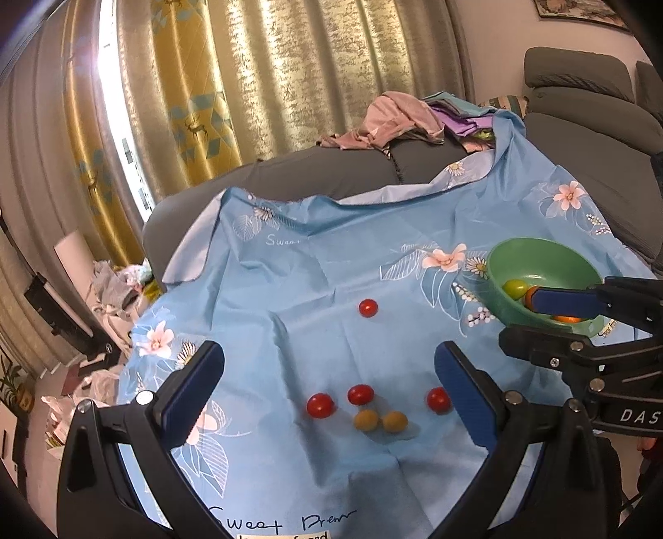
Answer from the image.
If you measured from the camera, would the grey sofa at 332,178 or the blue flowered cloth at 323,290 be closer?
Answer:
The blue flowered cloth
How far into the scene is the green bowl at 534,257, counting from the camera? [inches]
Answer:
13.1 inches
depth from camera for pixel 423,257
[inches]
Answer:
16.8 inches
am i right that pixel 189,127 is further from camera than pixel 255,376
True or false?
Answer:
True
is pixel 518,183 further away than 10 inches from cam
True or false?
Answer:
True
